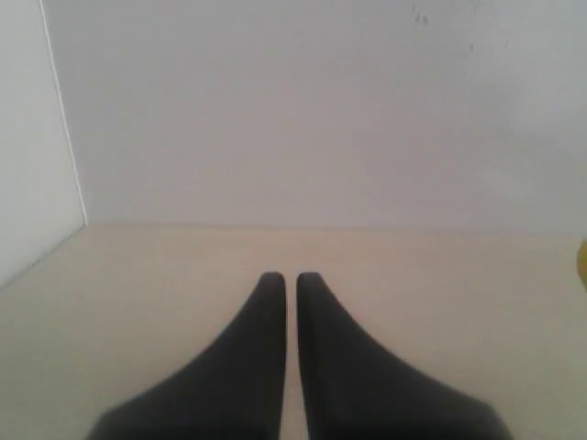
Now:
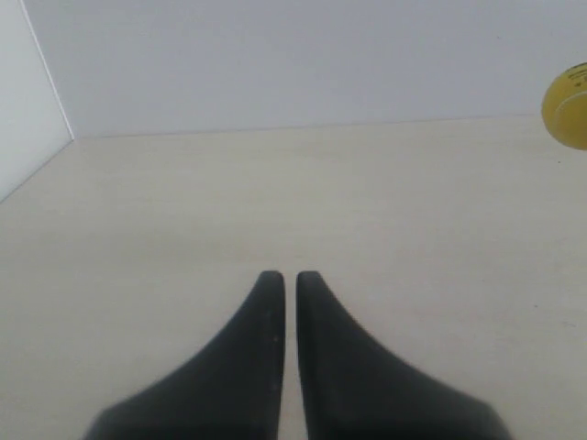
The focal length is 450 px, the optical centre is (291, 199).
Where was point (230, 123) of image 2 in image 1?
[234, 214]
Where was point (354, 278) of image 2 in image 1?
hidden
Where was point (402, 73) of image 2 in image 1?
[399, 184]
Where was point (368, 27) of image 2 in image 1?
[369, 141]
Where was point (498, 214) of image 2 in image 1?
[488, 331]
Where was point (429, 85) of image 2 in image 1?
[424, 197]
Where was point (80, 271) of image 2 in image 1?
[73, 359]
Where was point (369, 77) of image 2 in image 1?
[368, 184]
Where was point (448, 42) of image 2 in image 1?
[442, 160]
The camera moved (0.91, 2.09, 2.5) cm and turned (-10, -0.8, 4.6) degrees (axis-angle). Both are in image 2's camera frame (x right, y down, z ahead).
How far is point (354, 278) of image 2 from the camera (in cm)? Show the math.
Match in image 1: hidden, so can't triangulate
Depth by eye ≈ 38.4 cm
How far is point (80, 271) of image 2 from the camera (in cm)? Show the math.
Match in image 1: (73, 359)
Lens distortion: small
With the camera's turn undone = (73, 359) rotated by (10, 0.8, -4.6) degrees = (101, 290)
Disparity in x = 101 - 80 = 21 px
Pixels from centre = 101 - 291 = -190 px
Depth = (focal length * move right - pixels from centre * move ahead) / disparity = (450 * 0.91 - (-190) * 2.5) / 21 = (409.5 - (-475)) / 21 = 884.5 / 21 = 42.1 cm
